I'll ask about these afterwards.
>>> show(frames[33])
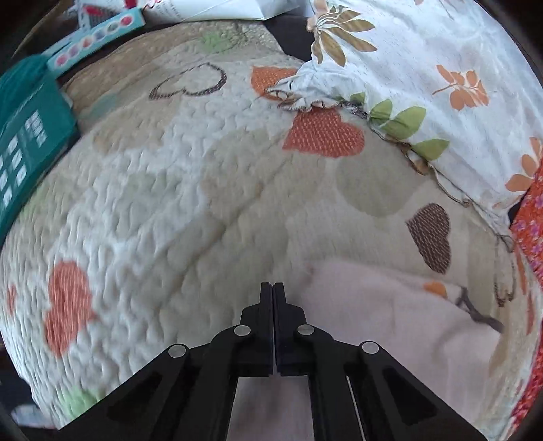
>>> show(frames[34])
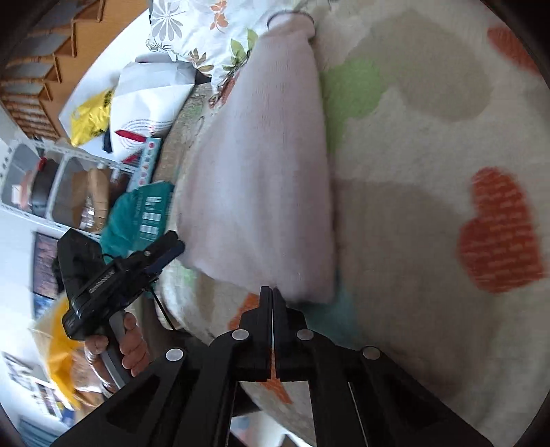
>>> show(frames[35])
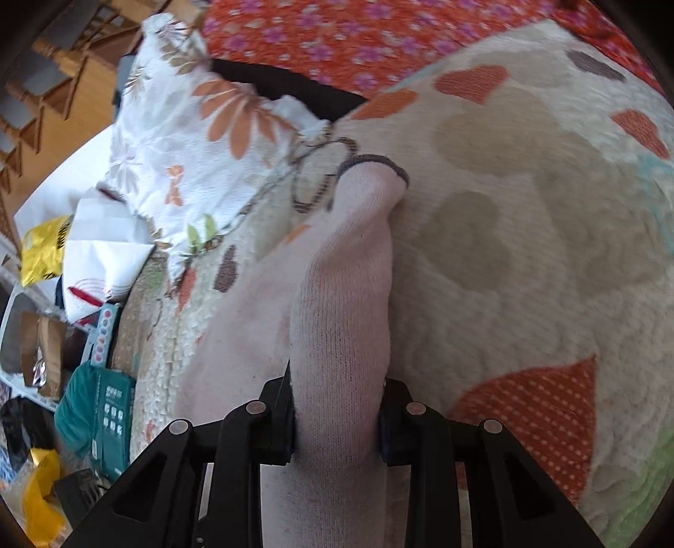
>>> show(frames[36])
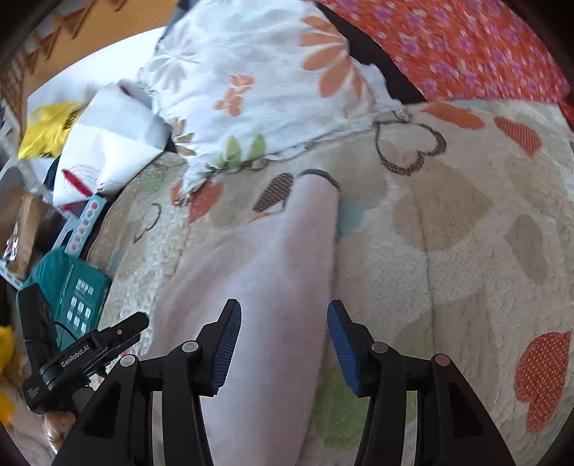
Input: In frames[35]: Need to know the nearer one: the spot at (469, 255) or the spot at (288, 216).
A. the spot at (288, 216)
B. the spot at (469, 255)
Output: B.
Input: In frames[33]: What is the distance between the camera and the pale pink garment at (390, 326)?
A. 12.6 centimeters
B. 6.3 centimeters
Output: A.
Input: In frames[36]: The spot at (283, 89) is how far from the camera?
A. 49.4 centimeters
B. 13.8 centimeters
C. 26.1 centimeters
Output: C.
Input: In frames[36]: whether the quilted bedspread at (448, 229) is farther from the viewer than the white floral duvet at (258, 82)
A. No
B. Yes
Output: A.
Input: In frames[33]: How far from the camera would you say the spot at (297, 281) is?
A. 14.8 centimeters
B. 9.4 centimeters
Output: A.
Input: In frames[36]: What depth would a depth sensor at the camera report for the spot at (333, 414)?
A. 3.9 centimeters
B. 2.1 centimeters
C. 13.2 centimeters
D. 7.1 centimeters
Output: C.
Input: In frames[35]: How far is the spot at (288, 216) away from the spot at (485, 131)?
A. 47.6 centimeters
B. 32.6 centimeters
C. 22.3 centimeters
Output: C.
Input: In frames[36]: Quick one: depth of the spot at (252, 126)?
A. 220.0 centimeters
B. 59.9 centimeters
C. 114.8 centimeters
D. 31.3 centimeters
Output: D.
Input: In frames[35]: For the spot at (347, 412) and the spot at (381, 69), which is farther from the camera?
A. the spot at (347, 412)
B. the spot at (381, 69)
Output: B.
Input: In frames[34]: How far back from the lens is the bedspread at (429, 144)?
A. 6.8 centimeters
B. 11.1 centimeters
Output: A.
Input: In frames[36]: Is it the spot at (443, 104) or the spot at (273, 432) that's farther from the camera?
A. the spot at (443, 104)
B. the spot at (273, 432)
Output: A.
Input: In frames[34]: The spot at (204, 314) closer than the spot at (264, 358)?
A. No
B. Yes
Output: A.
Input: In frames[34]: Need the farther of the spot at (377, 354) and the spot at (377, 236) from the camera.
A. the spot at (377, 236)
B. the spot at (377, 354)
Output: A.
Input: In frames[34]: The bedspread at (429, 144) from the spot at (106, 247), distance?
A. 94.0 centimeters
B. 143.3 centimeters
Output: A.
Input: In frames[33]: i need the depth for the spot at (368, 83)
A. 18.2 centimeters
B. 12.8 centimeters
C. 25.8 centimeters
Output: A.
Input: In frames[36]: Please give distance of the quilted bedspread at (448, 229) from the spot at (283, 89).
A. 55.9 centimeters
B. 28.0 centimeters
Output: B.
